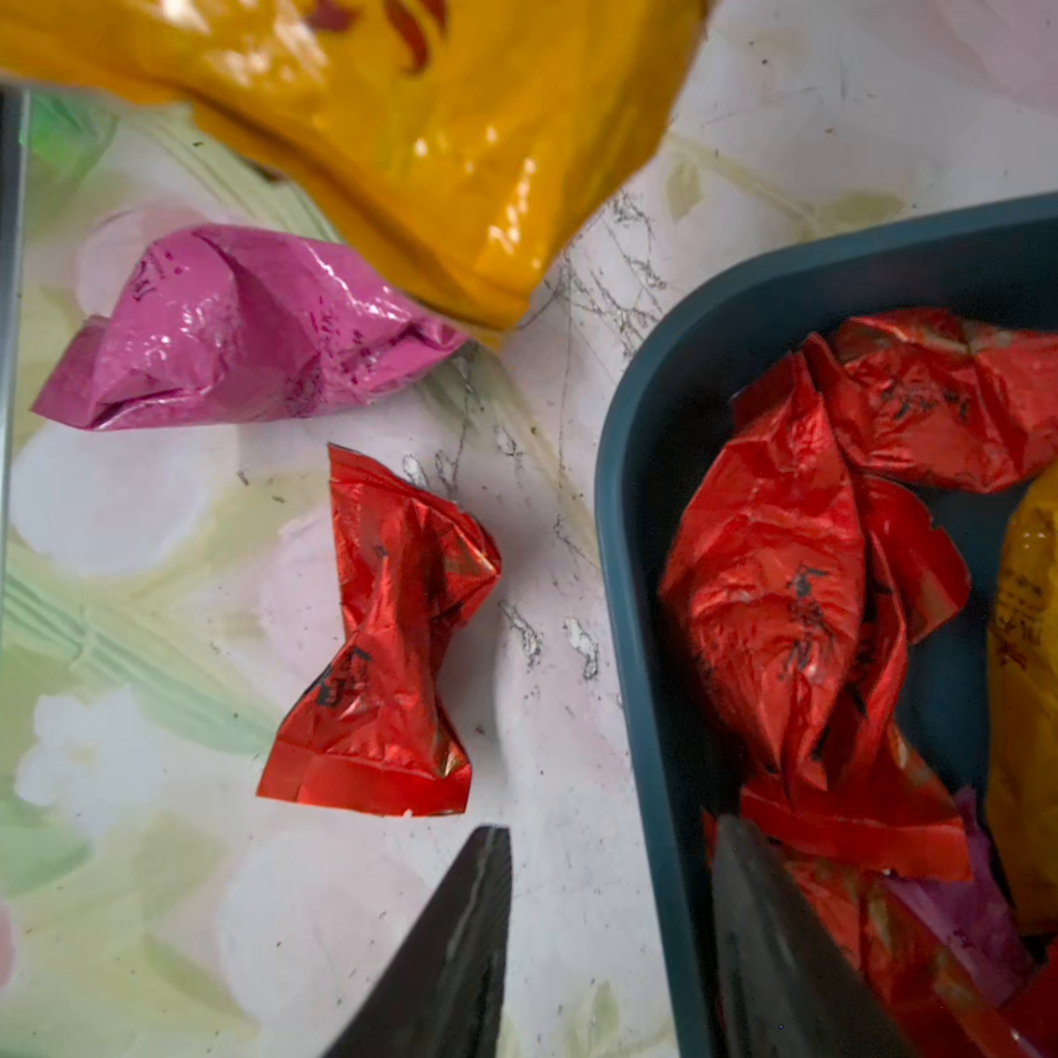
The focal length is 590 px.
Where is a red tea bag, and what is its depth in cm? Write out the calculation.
Location: (364, 743)
Edge pixels: (359, 810), (425, 492)
Size in the image = √((425 − 359)² + (810 − 492)²) = 325 px
True size ≈ 8.2 cm
Depth = focal length × true size ÷ size in the image = 590 × 8.2 ÷ 325 = 14.9 cm
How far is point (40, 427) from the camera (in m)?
0.20
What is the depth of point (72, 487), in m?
0.20
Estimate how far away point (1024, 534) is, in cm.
14.4
